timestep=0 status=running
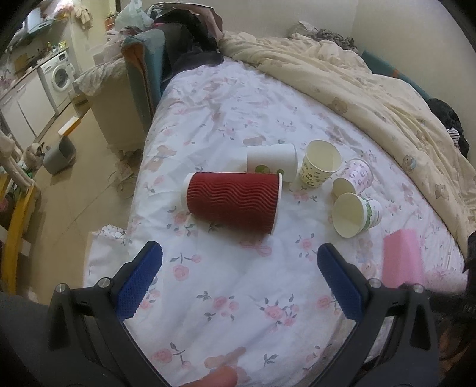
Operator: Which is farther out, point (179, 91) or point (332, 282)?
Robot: Point (179, 91).
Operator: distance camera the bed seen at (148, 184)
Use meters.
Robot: 0.270 m.
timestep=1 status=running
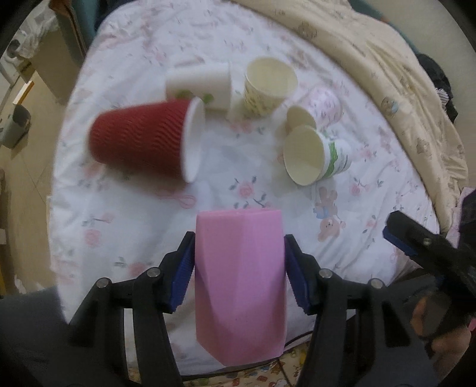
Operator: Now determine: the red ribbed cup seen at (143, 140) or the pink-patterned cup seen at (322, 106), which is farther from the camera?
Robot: The pink-patterned cup.
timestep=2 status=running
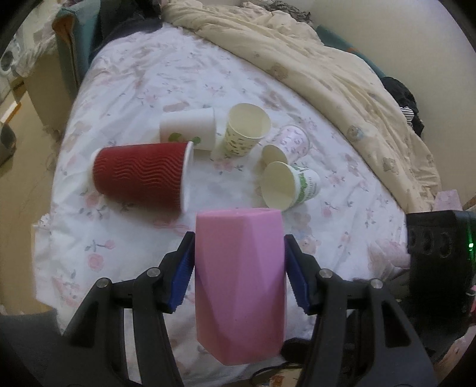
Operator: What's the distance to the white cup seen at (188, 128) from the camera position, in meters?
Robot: 0.235 m.
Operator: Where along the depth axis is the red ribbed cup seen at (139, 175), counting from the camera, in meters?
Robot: 0.169 m.
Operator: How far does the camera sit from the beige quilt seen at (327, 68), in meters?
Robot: 0.582 m.
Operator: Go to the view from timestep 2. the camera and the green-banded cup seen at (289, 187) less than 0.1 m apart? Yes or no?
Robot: No.
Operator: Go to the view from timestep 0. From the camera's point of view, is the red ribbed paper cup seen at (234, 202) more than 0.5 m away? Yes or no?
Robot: No.
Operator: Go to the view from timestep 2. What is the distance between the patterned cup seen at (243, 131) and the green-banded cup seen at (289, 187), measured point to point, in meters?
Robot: 0.104 m.
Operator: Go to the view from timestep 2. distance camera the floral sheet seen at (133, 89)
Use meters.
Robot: 0.282 m.
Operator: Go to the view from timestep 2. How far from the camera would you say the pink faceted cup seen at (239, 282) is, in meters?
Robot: 0.078 m.
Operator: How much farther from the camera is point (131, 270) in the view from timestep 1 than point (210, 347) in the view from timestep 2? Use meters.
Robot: 0.078 m.
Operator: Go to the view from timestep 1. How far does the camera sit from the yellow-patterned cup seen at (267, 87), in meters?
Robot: 0.194 m.
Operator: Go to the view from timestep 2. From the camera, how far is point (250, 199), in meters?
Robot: 0.281 m.
